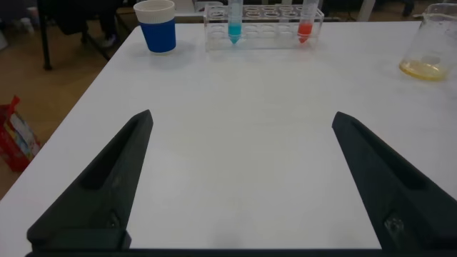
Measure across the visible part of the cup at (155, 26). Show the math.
Real size ≈ 6.2 cm
Endpoints: (141, 27), (174, 26)
Size in the image = √((174 − 141)² + (27 − 26)²) = 33 px
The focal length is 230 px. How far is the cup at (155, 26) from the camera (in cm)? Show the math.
Distance from the camera = focal length × real size ÷ size in the image = 230 × 6.2 ÷ 33 = 43.2 cm
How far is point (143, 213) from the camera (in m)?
0.23
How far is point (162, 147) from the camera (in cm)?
29.5
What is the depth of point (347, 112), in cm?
34.3
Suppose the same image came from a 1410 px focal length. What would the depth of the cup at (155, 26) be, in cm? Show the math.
Distance from the camera = focal length × real size ÷ size in the image = 1410 × 6.2 ÷ 33 = 264.9 cm
